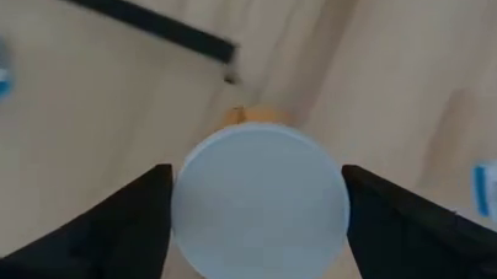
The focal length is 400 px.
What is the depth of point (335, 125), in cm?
36.0
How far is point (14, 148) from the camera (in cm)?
22.2
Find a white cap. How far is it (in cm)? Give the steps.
Location: (261, 199)
Opposite edges: (172, 208), (348, 208)
Span in pixels = 348 - 172 = 176 px
True span ≈ 4.3 cm
Distance from the camera = focal length × true span / span in pixels = 400 × 4.3 / 176 = 9.8 cm
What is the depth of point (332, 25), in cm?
35.9
